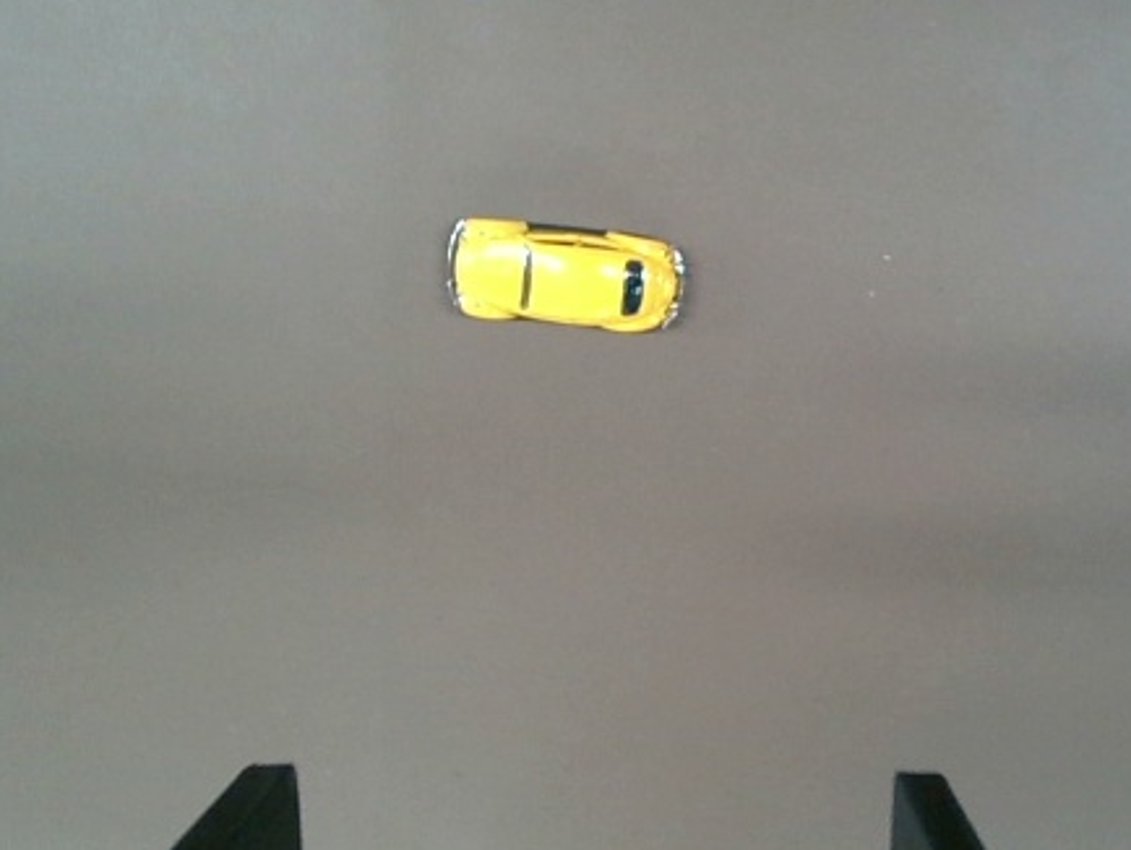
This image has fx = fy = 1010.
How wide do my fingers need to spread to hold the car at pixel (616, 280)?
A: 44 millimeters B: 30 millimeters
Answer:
A
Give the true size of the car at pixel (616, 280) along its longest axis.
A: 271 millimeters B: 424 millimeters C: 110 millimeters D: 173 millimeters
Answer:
C
